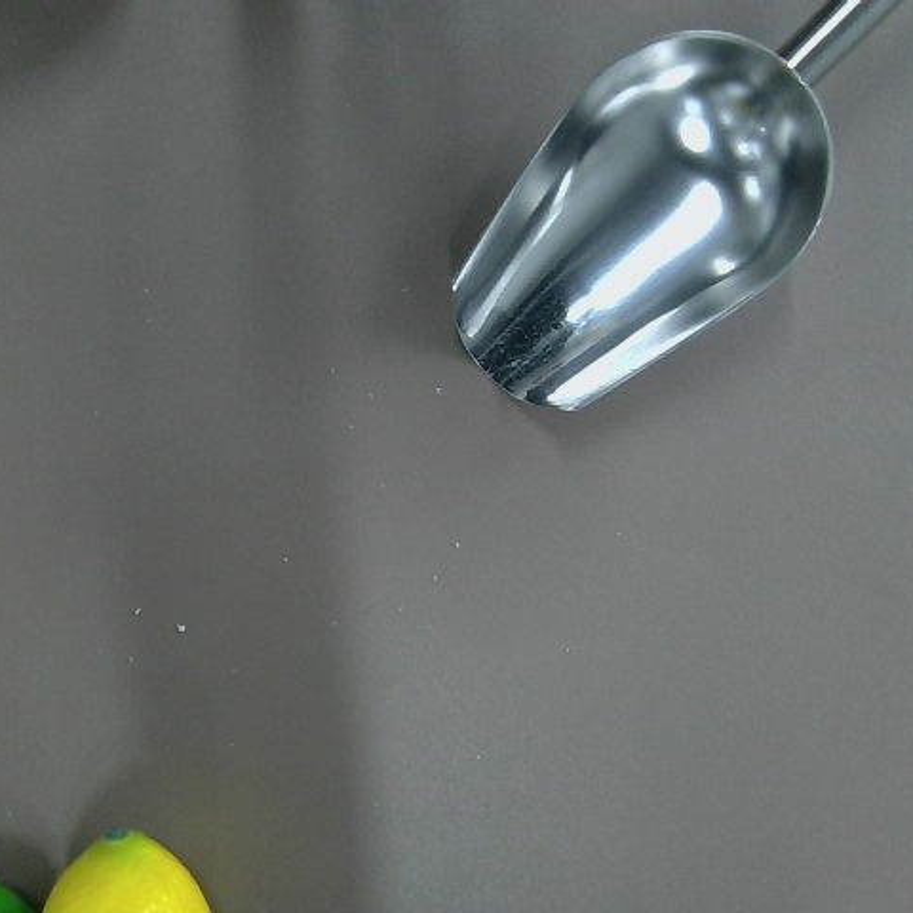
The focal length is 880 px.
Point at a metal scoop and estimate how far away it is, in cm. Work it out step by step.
Position in the image: (672, 194)
Endpoints: (580, 97), (787, 264)
Apparent size = √((787 − 580)² + (264 − 97)²) = 266 px
Physical size ≈ 9.6 cm
Distance from the camera = focal length × physical size ÷ apparent size = 880 × 9.6 ÷ 266 = 31.8 cm
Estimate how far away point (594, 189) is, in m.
0.324
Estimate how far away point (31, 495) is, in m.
0.365
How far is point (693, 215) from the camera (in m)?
0.325
